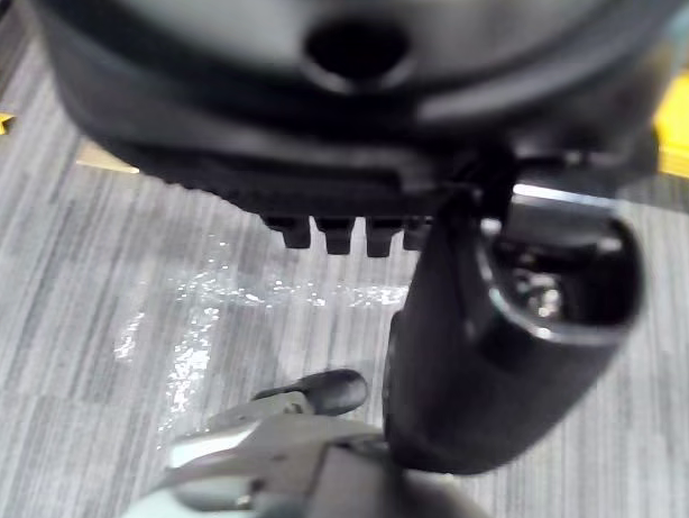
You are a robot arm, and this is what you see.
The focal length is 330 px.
Range to the spot at pixel (484, 363)? Answer: Approximately 5.0 cm
how far apart the spot at pixel (470, 436) and the spot at pixel (98, 208) Answer: Approximately 79.5 cm
How much farther into the scene does the spot at pixel (98, 208) lie than the spot at pixel (226, 197)? Answer: Approximately 60.8 cm
Now find how far the spot at pixel (129, 493) is from the spot at pixel (226, 197). Answer: Approximately 72.2 cm
Checking: how far is the spot at pixel (602, 470) from my camera right now? Answer: Approximately 57.8 cm
Report the depth value at the spot at pixel (470, 436). Answer: Approximately 6.2 cm
